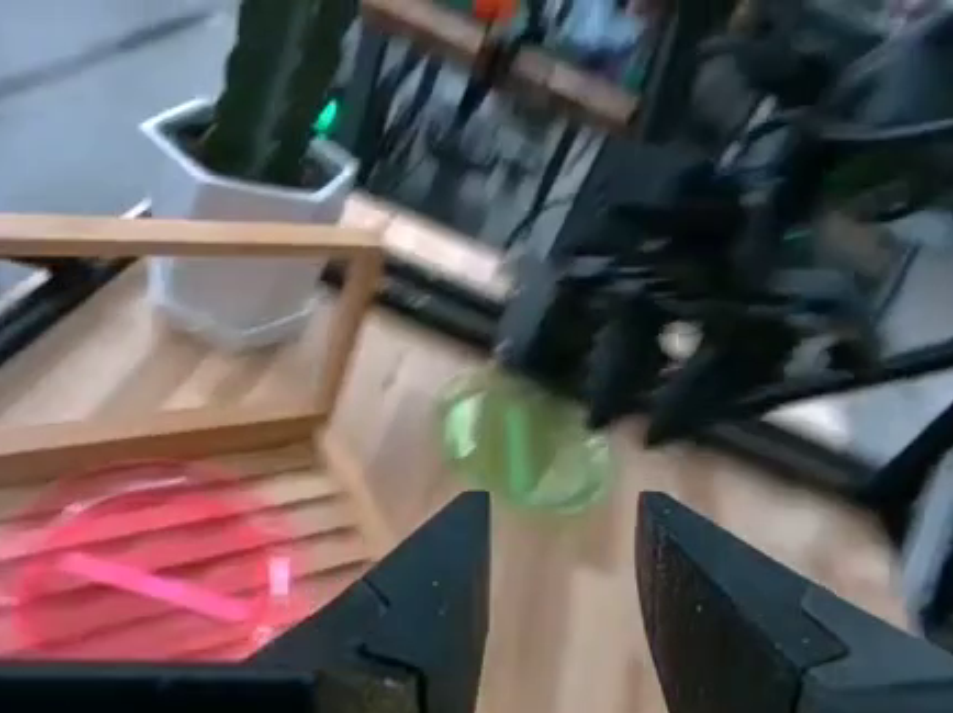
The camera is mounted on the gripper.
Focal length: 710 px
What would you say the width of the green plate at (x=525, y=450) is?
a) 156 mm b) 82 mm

a) 156 mm

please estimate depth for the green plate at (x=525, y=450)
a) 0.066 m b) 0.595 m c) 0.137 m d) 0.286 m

b) 0.595 m

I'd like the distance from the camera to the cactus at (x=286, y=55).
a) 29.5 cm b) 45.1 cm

b) 45.1 cm

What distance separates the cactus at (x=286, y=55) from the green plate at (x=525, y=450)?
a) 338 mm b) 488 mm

a) 338 mm

